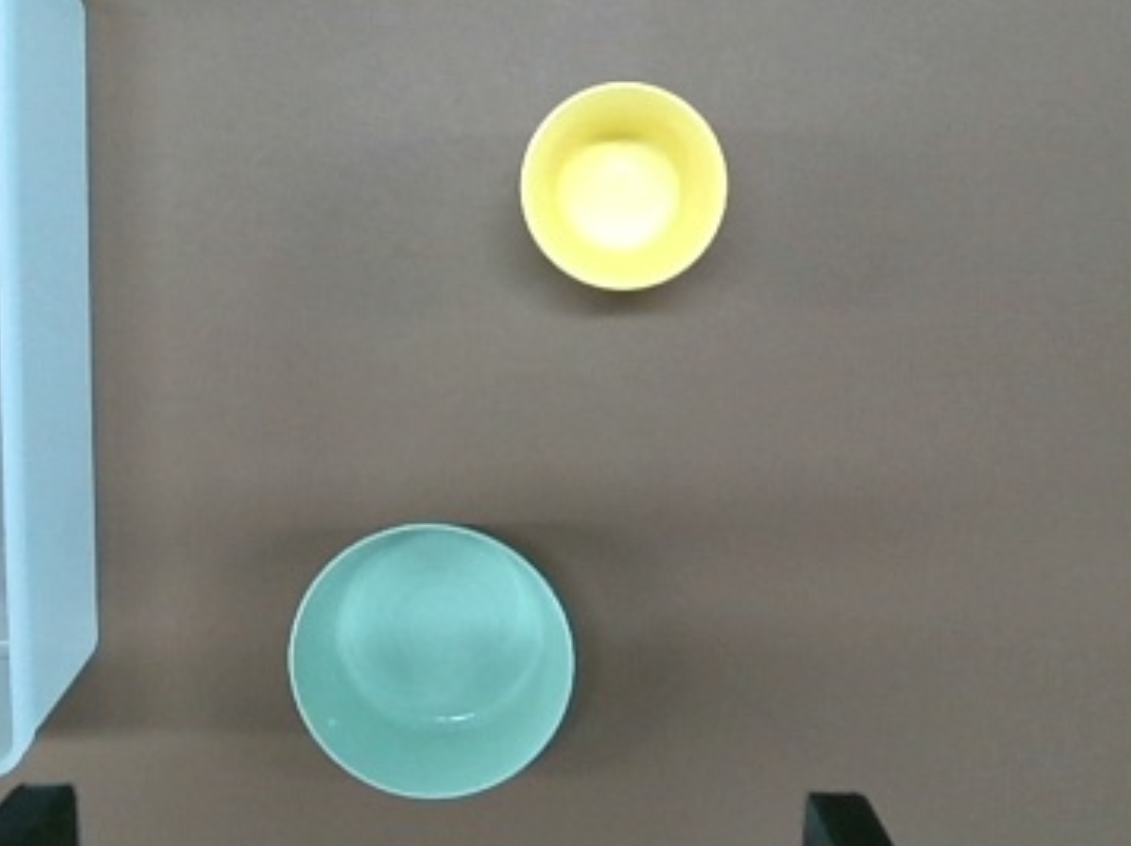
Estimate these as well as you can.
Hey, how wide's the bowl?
roughly 4.9 inches
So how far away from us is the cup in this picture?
That's 20.8 inches.
